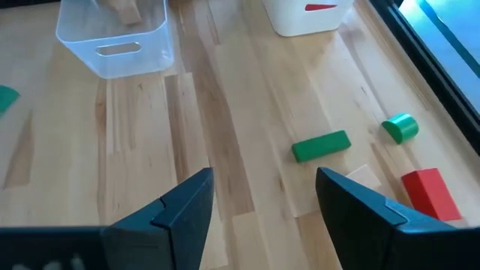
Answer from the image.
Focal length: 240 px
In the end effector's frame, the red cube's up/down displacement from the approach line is 108mm down.
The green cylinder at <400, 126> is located 303mm from the end effector's fingertips.
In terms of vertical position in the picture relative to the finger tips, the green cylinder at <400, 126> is further up.
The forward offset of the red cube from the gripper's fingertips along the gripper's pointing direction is 144mm.
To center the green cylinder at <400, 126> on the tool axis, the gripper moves 203mm to the right and 49mm down.
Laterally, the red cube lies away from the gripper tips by 205mm to the right.
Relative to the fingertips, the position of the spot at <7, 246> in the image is lower.
